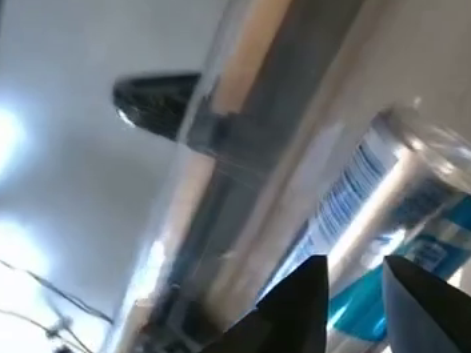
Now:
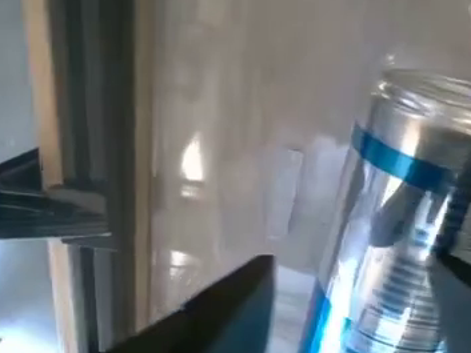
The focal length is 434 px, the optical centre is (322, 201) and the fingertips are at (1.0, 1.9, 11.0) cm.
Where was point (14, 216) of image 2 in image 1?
[170, 119]
